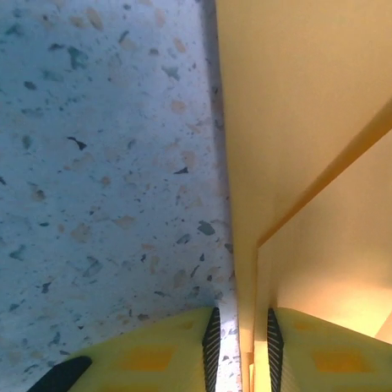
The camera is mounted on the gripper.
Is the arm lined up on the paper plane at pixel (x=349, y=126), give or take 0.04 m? No.
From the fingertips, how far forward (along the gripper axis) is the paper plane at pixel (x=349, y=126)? ~0.011 m.
